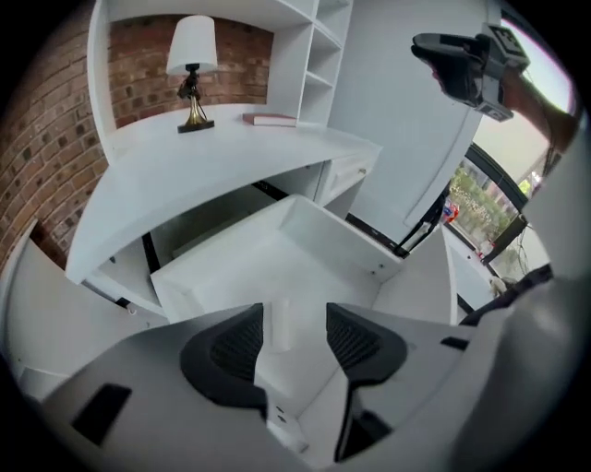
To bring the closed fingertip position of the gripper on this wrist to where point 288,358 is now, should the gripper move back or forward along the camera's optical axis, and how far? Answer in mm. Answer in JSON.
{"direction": "forward", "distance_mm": 79}

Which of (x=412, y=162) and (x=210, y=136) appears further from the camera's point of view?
(x=412, y=162)

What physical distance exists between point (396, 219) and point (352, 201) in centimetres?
50.7

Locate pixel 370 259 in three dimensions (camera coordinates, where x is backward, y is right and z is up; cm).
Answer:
(-28.7, 16.9, -5.4)

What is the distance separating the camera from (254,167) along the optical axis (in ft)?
0.509

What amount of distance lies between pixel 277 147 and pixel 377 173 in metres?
1.031

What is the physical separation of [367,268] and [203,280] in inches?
14.10

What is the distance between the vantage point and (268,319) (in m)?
0.225

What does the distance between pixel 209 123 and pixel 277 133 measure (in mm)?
248

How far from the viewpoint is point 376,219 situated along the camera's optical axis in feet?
3.724

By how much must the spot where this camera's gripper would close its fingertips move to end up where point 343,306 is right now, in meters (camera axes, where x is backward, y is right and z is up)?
(0.025, 0.025, 0.006)

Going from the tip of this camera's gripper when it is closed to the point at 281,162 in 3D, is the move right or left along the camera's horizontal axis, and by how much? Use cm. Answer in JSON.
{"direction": "left", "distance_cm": 2.7}

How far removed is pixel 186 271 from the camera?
0.195 metres

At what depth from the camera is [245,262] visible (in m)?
0.287

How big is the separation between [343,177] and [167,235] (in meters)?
0.527

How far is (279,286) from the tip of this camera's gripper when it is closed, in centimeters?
17.0

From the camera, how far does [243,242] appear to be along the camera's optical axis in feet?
0.902

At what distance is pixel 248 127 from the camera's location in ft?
1.225

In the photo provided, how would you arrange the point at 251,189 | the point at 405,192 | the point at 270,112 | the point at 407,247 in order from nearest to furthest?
the point at 251,189
the point at 270,112
the point at 405,192
the point at 407,247

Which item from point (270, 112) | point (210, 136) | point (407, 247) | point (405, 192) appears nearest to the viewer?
point (210, 136)

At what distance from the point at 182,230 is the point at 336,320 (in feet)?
1.372

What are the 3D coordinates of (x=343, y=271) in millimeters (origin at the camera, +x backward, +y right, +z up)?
(-308, 114, -84)

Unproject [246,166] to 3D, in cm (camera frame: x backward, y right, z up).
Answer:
(-15.5, -6.0, 8.5)

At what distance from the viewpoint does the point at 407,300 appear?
0.171 m

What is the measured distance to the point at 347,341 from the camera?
0.222 feet

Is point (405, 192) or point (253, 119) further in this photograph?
point (405, 192)

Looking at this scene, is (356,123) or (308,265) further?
(356,123)
